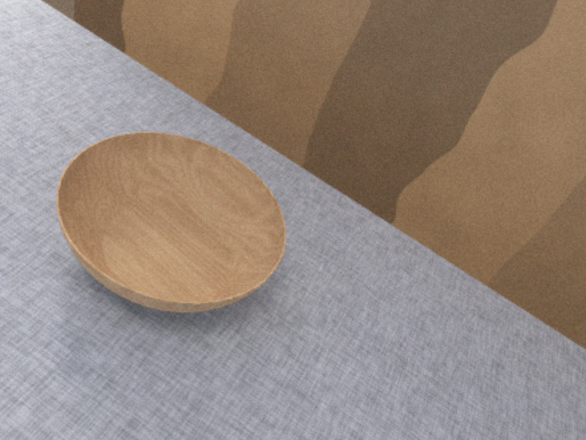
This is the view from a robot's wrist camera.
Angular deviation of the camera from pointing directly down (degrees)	49
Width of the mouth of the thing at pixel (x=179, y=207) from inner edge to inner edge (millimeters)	135
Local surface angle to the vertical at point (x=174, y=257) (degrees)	90
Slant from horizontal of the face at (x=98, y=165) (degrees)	63
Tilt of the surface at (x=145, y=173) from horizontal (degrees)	50
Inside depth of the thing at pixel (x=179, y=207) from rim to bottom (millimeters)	40
